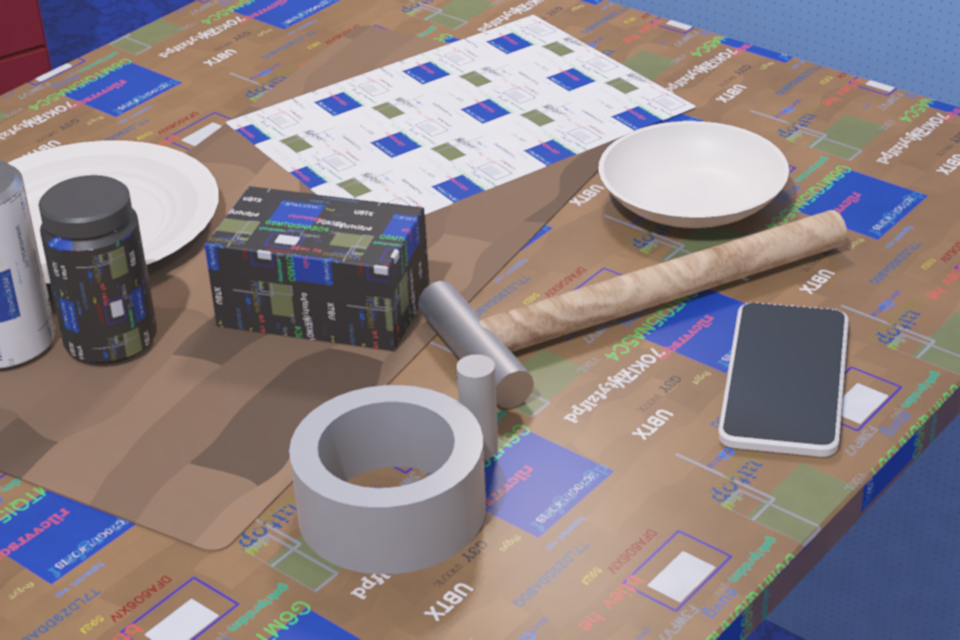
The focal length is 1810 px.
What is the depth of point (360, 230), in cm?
114.7
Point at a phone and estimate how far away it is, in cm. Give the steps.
Position in the image: (785, 380)
Opposite edges: (728, 374), (842, 384)
Size in pixels = sqrt((842 - 728)^2 + (384 - 374)^2) = 114 px
Physical size ≈ 6.8 cm
Distance from the camera = focal length * physical size / size in pixels = 1810 * 6.8 / 114 = 108.0 cm
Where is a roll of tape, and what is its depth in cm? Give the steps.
Position in the image: (394, 514)
Opposite edges: (294, 484), (483, 475)
Size in pixels = sqrt((483 - 294)^2 + (484 - 475)^2) = 189 px
Physical size ≈ 10.3 cm
Distance from the camera = focal length * physical size / size in pixels = 1810 * 10.3 / 189 = 98.6 cm
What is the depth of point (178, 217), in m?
1.27
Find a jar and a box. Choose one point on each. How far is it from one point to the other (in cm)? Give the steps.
Jar: at (97, 268), depth ≈ 110.2 cm
Box: at (319, 267), depth ≈ 112.6 cm
Offset across the image ≈ 13.3 cm
Depth offset = 112.6 - 110.2 = 2.4 cm
Total distance = sqrt(offset across the image^2 + depth offset^2) = sqrt(13.3^2 + 2.4^2) = 13.5 cm
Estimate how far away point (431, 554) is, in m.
0.98
